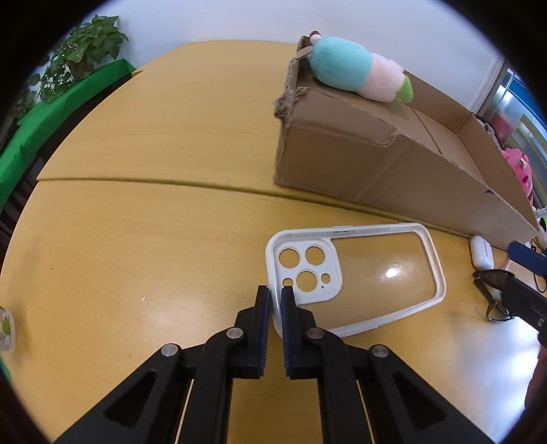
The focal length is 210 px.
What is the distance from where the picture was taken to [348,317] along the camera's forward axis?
129mm

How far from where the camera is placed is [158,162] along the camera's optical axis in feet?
0.569

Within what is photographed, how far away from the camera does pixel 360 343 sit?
0.121 meters

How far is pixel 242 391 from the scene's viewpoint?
10.1cm

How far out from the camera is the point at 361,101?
275mm

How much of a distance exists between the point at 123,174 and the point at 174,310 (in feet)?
0.480

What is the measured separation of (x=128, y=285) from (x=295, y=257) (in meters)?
0.122

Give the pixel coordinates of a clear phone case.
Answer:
(356,280)

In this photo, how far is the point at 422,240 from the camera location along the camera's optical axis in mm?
165

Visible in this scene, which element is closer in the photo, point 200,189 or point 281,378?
point 281,378

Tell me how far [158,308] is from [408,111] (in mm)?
493

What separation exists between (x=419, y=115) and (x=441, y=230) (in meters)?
0.317

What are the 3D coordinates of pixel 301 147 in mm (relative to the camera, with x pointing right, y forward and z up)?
(16, 120, 54)

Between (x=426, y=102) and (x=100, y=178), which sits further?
(x=426, y=102)

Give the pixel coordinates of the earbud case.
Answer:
[481, 256]

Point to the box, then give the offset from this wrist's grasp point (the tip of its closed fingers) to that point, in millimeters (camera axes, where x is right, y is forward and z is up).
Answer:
(342,154), offset (41, -14, 85)

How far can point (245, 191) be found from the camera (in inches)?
6.62

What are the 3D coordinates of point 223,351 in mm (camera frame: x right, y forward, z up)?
(-19, 68, -42)

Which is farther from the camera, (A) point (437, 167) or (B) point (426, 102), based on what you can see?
(B) point (426, 102)

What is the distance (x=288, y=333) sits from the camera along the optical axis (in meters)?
0.082
